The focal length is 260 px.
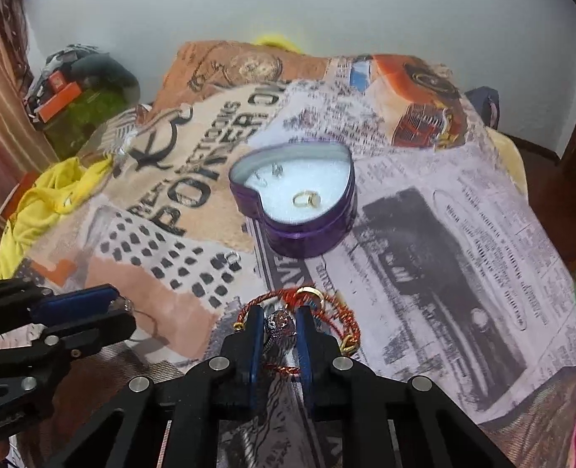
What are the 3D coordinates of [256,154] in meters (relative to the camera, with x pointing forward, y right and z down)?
(0.219, -0.027, -0.070)

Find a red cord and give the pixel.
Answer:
[325, 313]

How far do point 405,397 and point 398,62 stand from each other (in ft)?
2.369

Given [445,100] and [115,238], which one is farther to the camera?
[445,100]

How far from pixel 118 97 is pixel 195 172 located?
168.9cm

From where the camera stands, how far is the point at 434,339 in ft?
0.393

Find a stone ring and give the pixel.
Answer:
(279, 323)

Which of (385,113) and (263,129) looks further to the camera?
(385,113)

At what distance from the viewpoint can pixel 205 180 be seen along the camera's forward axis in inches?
9.16

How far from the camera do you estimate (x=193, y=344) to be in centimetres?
14.0

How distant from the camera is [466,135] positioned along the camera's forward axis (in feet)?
0.927

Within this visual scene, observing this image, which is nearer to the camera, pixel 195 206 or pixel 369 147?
pixel 195 206

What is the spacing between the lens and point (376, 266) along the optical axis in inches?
6.41

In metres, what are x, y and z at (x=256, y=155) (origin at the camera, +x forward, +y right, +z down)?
(0.219, -0.027, -0.069)

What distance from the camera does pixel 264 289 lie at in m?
0.163

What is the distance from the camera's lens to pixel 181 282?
170 mm

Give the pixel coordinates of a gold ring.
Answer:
(310, 295)

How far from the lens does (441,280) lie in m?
0.147

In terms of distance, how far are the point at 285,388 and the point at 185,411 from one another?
79mm

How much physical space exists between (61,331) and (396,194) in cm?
24.6
